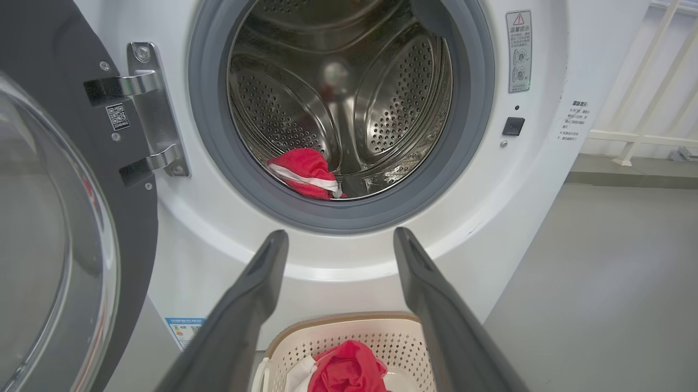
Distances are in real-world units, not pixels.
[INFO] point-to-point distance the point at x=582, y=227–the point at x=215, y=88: 51.9 in
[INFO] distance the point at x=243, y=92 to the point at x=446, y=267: 22.9 in
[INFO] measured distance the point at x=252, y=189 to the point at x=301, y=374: 14.4 in
